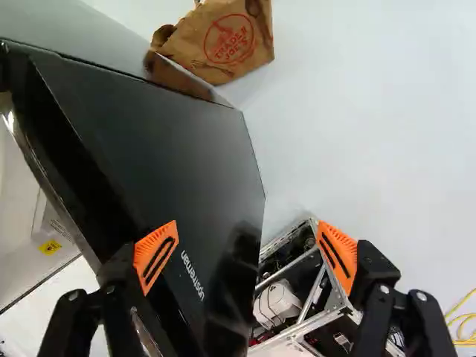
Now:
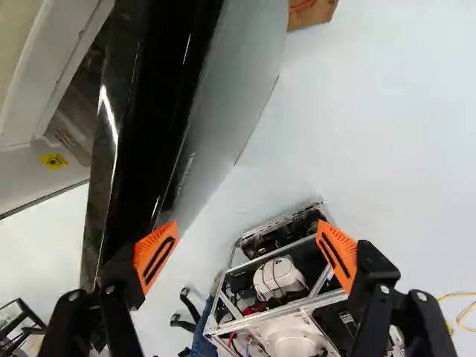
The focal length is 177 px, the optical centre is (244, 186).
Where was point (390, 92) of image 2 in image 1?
[347, 104]
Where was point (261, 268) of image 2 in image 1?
[258, 298]
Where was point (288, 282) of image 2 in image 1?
[283, 309]
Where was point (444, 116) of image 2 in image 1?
[408, 112]
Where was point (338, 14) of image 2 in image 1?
[279, 52]
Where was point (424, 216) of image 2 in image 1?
[422, 210]
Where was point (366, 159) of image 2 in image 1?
[344, 168]
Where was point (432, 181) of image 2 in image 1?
[418, 175]
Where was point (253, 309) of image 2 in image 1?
[258, 340]
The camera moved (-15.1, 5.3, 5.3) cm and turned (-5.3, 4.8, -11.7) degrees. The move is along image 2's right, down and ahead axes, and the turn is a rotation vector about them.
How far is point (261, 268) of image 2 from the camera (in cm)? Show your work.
In image 1: (258, 298)
Lens distortion: small
Corrected for the turn = (258, 298) rotated by (5.3, -4.8, 11.7) degrees = (223, 276)
Parallax in x = 223 − 261 = -38 px
Pixels from centre = 223 − 244 = -21 px
Depth = (focal length × move right − pixels from centre × move ahead) ÷ parallax = (177 × (-15.1) − (-21) × 5.3) ÷ (-38) = (-2672.7 − (-111.3)) ÷ (-38) = -2561.4 ÷ (-38) = 67.4 cm
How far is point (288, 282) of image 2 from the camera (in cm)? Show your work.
In image 1: (283, 309)
Lens distortion: small
Corrected for the turn = (283, 309) rotated by (5.3, -4.8, 11.7) degrees = (244, 289)
Parallax in x = 244 − 288 = -44 px
Pixels from centre = 244 − 244 = 0 px
Depth = (focal length × move right − pixels from centre × move ahead) ÷ parallax = (177 × (-15.1) − 0 × 5.3) ÷ (-44) = (-2672.7 − 0) ÷ (-44) = -2672.7 ÷ (-44) = 60.7 cm
